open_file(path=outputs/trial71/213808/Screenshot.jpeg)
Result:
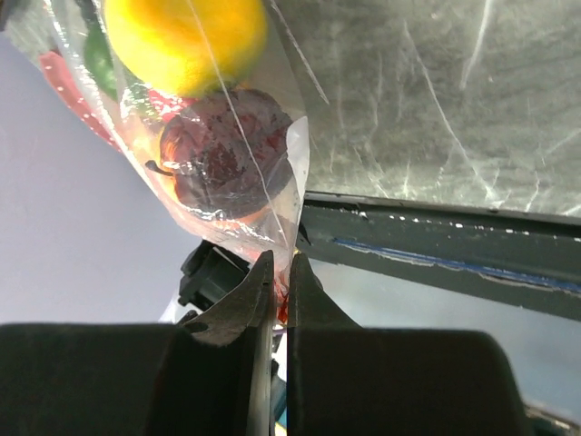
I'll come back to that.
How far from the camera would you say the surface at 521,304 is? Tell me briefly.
Close to 13.1 inches.
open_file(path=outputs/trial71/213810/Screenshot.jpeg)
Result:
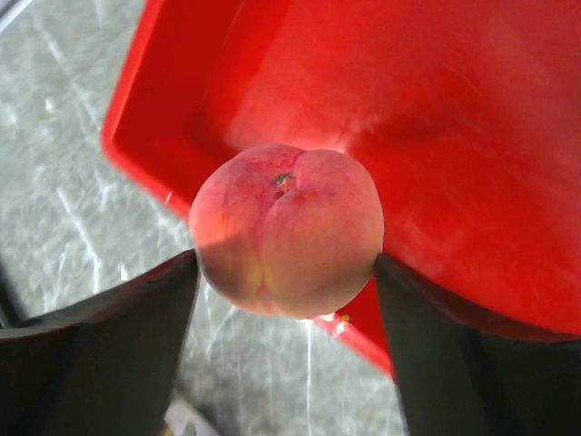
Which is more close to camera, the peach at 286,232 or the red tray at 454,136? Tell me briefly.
The peach, by the look of it.
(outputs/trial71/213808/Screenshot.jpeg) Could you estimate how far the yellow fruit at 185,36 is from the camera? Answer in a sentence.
I'd estimate 6.1 inches.
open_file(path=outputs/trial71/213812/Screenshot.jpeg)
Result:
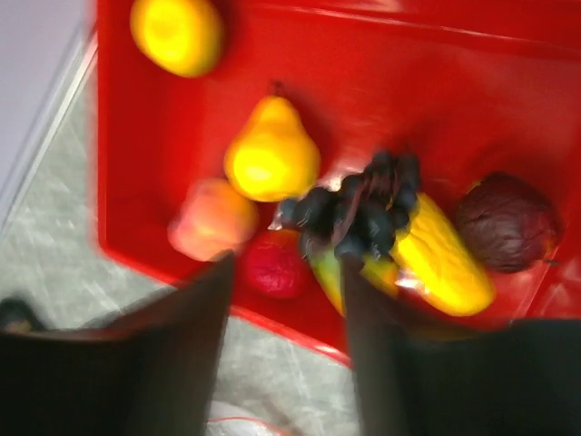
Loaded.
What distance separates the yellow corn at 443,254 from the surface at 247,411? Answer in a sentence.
My estimate is 13.9 inches.
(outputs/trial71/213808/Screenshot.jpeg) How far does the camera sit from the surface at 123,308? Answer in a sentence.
The camera is 27.3 inches from the surface at 123,308.
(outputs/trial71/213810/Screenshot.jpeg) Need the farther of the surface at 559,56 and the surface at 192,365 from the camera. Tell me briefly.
Farther: the surface at 192,365
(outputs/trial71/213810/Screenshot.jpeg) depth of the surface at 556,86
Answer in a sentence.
I'd estimate 8.8 inches.
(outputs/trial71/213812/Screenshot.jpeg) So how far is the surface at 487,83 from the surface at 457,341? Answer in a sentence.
It comes to 11.6 inches.
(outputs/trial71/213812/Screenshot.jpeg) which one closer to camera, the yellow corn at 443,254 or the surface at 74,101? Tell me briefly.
Should be the yellow corn at 443,254.
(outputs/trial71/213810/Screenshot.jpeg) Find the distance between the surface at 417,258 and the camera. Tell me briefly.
Close to 10.8 inches.
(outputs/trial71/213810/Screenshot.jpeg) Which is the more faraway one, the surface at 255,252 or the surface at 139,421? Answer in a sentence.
It would be the surface at 255,252.
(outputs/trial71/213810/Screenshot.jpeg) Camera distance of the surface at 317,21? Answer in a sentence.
I'd estimate 10.4 inches.
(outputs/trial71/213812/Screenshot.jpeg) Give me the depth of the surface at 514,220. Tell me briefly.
About 9.4 inches from the camera.
